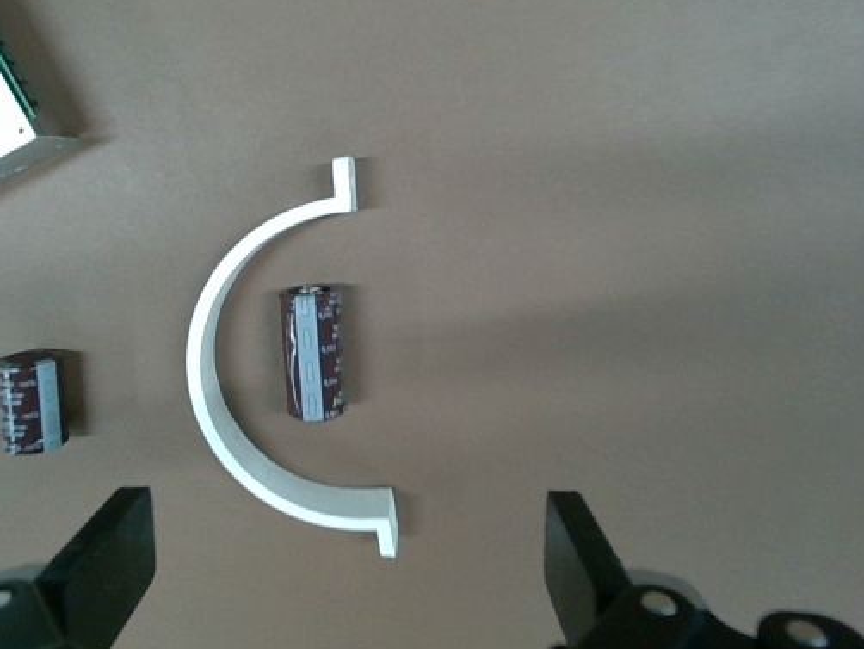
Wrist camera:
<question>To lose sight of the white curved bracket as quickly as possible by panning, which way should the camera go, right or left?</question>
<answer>Right.</answer>
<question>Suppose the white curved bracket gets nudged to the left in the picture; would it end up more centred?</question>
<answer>No.</answer>
